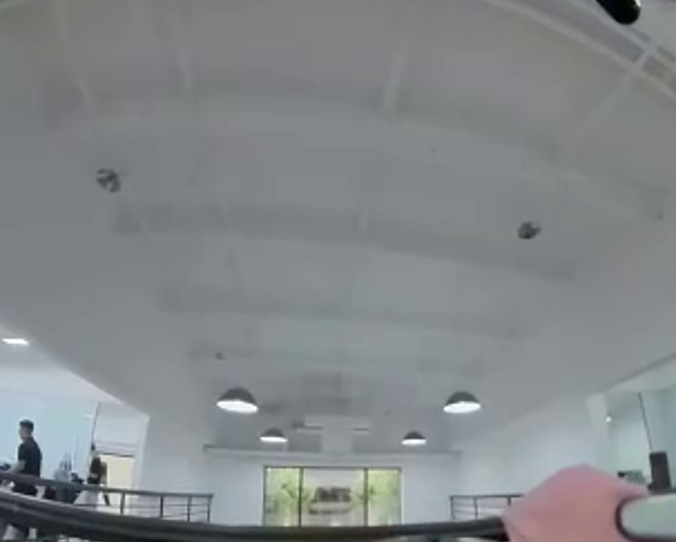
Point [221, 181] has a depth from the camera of 343.6 cm.
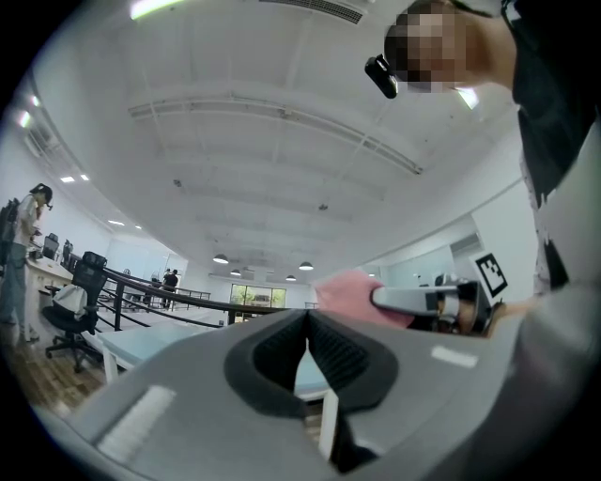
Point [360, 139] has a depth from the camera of 203.9 cm.
